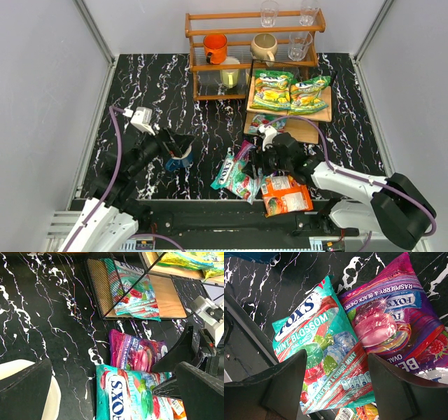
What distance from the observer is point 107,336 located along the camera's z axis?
0.449m

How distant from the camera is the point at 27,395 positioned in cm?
10.8

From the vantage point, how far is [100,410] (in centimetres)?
35.5

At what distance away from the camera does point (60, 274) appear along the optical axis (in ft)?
1.490

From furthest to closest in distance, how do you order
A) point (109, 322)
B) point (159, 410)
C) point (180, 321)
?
point (180, 321) > point (109, 322) > point (159, 410)

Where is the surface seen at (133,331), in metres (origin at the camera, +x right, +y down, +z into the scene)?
(0.051, -0.011, 0.498)

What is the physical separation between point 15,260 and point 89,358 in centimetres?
23.5

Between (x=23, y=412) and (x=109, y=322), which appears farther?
(x=109, y=322)

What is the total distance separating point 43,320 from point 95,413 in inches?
7.38

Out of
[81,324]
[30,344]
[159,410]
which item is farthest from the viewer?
[81,324]

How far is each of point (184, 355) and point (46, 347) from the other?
258mm

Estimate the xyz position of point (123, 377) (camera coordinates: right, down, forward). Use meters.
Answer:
(0.020, 0.074, 0.378)

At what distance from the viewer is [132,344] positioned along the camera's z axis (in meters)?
0.435

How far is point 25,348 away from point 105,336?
0.525 feet

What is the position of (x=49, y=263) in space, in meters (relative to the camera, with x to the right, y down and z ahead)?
(-0.131, -0.153, 0.450)

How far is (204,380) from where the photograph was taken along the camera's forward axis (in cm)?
10.5

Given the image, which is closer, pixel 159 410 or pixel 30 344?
pixel 30 344

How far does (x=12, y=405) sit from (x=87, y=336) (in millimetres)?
332

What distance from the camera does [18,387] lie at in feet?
0.323

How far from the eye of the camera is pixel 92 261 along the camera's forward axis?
49.8cm

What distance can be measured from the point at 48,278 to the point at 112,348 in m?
0.192

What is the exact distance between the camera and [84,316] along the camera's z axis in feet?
1.449

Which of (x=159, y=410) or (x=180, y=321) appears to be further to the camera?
(x=180, y=321)
